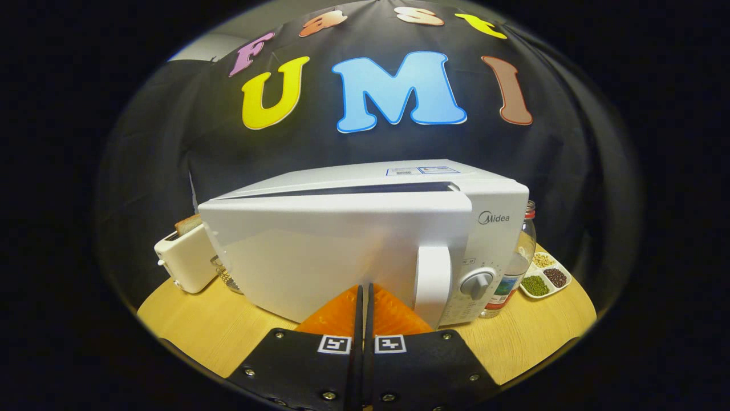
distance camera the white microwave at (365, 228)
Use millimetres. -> 117
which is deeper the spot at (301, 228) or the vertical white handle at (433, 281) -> spot at (301, 228)
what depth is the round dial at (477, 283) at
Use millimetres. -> 149
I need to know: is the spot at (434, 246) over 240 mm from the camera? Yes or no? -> No
